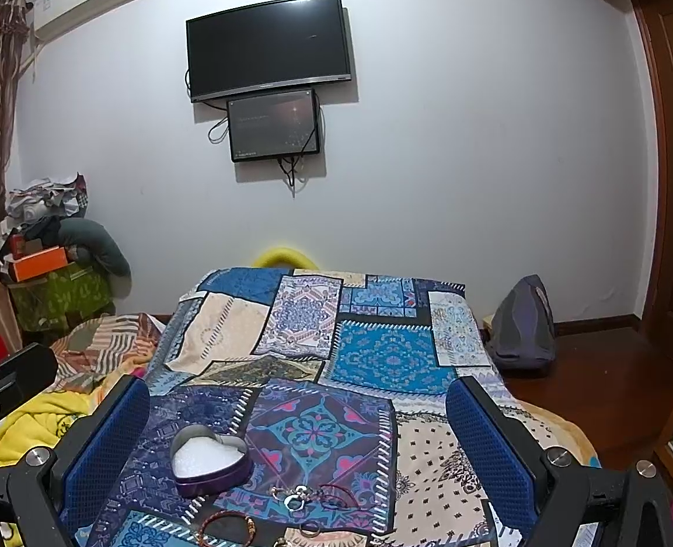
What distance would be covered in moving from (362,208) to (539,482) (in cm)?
159.4

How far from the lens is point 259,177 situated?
62.90 inches

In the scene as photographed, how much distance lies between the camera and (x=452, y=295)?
3.070 ft

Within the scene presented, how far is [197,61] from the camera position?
1368mm

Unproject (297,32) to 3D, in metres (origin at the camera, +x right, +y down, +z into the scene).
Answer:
(-0.139, -1.058, 1.321)

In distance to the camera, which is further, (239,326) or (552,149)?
(552,149)

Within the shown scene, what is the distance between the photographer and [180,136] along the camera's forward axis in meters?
1.548

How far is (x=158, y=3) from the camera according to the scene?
1323 mm

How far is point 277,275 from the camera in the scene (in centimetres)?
102.5

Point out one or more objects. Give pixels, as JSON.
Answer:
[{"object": "thin red cord", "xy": [340, 494]}]

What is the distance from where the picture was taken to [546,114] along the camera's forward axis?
1.419 metres

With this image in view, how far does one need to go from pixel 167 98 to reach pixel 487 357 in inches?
68.13

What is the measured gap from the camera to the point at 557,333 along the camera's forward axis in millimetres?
1735

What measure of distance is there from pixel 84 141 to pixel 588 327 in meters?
3.066

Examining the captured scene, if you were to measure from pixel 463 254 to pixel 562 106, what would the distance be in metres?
0.941

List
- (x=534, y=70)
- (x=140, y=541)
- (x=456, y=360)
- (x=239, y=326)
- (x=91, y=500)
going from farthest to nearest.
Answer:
(x=534, y=70) → (x=239, y=326) → (x=456, y=360) → (x=140, y=541) → (x=91, y=500)

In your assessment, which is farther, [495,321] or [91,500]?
[495,321]

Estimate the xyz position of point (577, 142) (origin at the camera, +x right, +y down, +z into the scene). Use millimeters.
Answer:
(1242, -657, 1441)
